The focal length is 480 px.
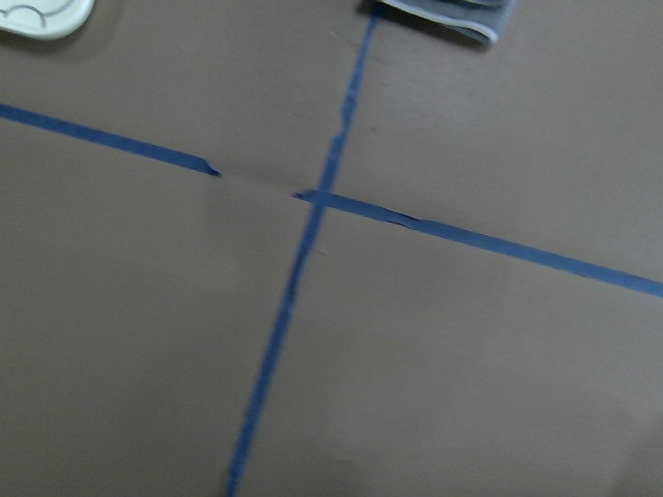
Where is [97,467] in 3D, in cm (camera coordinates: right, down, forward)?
(-16.0, 15.1, 32.6)

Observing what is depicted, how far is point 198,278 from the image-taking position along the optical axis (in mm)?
335

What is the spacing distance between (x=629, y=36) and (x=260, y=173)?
287 mm

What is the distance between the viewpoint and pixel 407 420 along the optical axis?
32.9 cm

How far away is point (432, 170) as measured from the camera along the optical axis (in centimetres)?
34.1

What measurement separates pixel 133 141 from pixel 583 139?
0.32m

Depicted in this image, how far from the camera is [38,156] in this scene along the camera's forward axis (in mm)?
339

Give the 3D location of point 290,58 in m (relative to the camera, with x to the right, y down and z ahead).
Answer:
(-0.030, -0.136, 0.346)

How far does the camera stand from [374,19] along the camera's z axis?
348mm

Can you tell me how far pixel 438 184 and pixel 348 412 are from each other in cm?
17.1

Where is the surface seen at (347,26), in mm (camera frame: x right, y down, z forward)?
(11, -160, 348)

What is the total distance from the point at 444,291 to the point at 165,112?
0.773 feet

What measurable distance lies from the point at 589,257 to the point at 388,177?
6.00 inches

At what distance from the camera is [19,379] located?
32.9 centimetres

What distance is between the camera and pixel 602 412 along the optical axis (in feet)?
1.08

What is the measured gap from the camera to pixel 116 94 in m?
0.34

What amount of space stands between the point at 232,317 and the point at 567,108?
0.28 meters

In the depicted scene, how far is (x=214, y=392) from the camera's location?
329 mm
